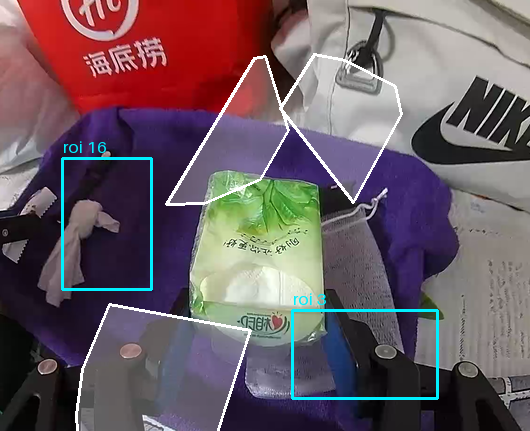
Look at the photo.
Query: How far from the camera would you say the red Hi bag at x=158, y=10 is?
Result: About 16.8 cm.
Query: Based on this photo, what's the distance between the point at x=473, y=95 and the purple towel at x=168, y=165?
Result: Around 25.2 cm.
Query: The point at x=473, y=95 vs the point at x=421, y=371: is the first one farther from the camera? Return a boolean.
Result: True
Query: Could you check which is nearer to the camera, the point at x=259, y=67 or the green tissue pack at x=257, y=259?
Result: The green tissue pack at x=257, y=259 is in front.
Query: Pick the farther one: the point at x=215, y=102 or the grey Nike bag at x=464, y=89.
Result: The farther one is the point at x=215, y=102.
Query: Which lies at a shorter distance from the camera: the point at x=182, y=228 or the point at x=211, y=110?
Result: The point at x=182, y=228 is in front.
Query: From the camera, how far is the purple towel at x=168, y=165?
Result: The purple towel at x=168, y=165 sits about 24.6 cm away.
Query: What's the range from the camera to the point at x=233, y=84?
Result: 22.7 cm.
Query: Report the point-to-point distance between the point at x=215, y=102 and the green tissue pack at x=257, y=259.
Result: About 17.9 cm, straight-line.
